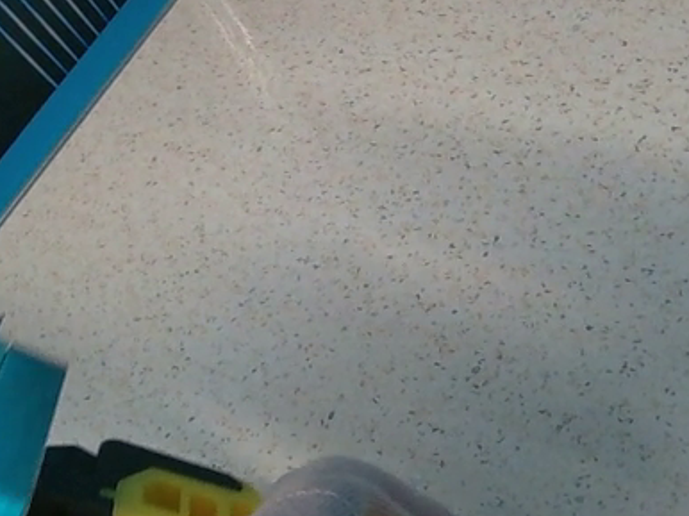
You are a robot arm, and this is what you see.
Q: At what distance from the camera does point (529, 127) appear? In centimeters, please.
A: Approximately 45.2 centimeters
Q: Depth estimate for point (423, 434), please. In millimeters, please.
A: Approximately 366 millimeters
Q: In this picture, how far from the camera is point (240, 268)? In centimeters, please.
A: Approximately 48.1 centimeters
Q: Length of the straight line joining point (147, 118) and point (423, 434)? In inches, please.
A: Approximately 15.6 inches
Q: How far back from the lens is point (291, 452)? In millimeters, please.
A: Approximately 390 millimeters
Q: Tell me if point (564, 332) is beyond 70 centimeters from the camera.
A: No
